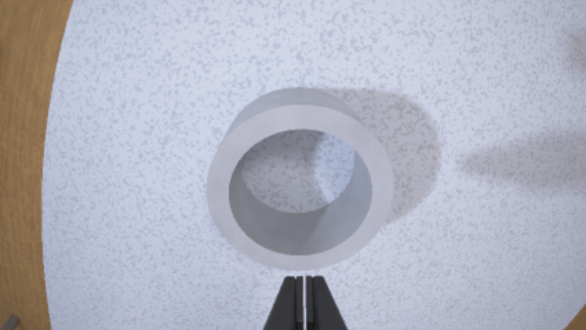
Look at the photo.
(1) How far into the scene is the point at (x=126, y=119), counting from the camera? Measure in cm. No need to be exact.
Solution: It's 20 cm away.
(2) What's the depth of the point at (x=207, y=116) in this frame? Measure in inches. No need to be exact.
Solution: Around 8 in.
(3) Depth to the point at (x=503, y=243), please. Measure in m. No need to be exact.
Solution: It's about 0.26 m away.
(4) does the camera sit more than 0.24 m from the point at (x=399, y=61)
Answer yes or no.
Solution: No
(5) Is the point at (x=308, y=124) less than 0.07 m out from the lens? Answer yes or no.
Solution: No
